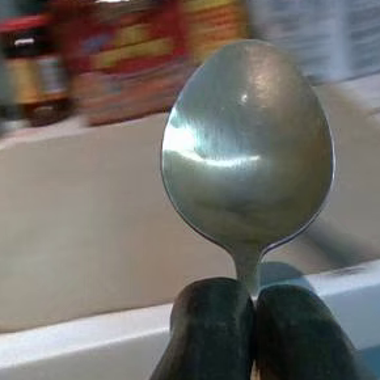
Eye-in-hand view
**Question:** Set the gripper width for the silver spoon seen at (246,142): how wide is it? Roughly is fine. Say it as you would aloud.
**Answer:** two inches

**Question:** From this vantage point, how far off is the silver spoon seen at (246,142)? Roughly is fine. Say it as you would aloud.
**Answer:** five inches

